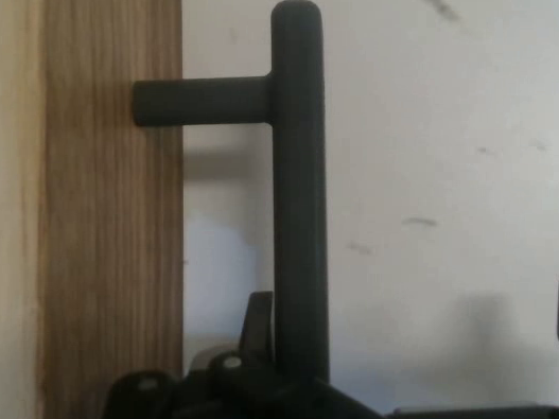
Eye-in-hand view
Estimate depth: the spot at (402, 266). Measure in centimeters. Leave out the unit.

24.2

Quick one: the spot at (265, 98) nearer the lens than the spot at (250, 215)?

Yes

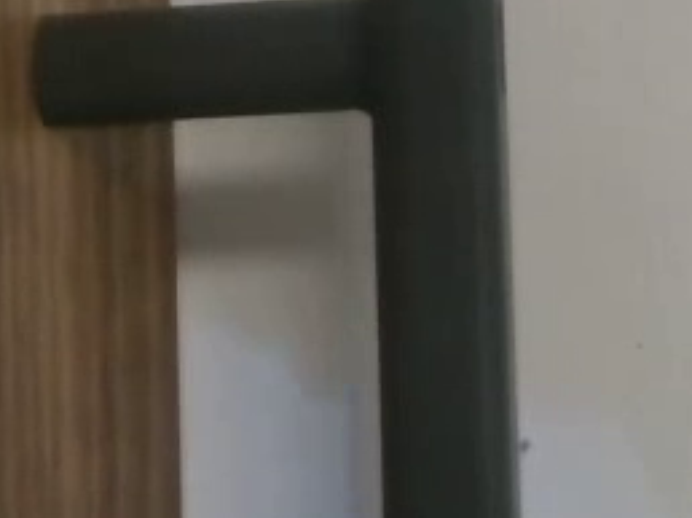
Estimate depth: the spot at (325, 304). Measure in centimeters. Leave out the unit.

25.5

